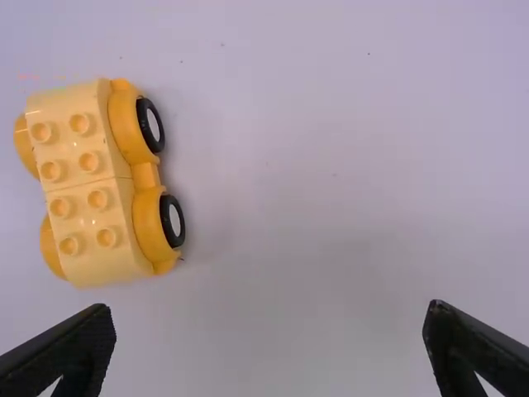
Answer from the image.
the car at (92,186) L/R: left
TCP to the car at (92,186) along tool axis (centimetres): 5.3
